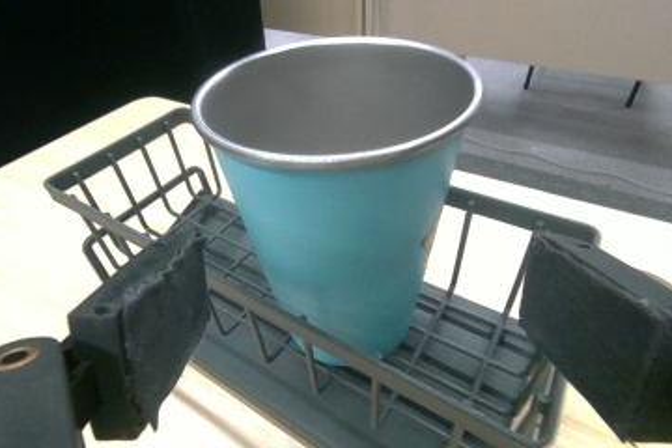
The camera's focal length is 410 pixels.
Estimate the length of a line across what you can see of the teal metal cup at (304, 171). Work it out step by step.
Real span ≈ 7.1 cm
Edge pixels: (207, 141), (439, 213)
Span in pixels = √((439 − 207)² + (213 − 141)²) = 243 px
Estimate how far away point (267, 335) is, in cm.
21.6
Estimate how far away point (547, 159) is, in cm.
151.5
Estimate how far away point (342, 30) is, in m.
1.620
